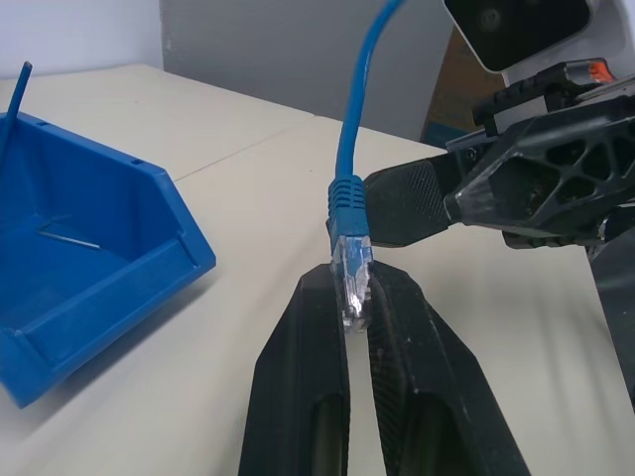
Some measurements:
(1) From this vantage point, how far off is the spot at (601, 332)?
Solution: 28.4 centimetres
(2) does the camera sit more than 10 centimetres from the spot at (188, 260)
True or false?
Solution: True
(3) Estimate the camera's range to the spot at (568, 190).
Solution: 9.7 centimetres
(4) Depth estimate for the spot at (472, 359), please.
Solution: 6.6 centimetres
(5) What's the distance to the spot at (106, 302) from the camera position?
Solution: 18.7 centimetres
